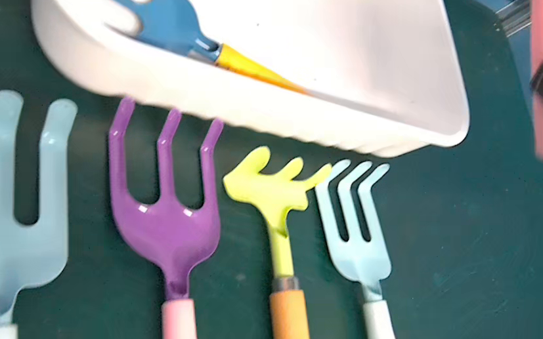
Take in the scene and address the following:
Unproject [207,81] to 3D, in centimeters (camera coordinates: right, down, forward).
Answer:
(-3.5, -4.3, 23.2)

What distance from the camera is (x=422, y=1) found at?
412 mm

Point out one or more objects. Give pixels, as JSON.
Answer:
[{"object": "yellow handle", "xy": [254, 69]}]

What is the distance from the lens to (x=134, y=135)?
10.31 inches

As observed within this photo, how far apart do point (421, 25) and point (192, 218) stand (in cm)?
27.9

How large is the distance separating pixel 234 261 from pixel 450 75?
241mm

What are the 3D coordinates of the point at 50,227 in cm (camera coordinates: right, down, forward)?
(-11.2, 2.7, 21.5)

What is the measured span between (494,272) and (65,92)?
1.425 feet

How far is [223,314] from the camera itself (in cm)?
26.5

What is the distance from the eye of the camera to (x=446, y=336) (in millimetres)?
391

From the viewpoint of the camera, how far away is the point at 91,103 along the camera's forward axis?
0.822 feet

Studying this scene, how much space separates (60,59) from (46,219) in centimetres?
7.7

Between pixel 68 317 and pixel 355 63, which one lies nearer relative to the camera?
pixel 68 317

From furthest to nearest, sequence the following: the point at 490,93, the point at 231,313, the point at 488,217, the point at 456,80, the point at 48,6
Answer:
1. the point at 490,93
2. the point at 488,217
3. the point at 456,80
4. the point at 231,313
5. the point at 48,6

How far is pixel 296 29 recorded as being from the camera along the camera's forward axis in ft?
1.23

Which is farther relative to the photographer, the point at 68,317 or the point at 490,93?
the point at 490,93

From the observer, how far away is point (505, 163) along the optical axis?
1.816 feet

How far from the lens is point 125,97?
0.24 metres
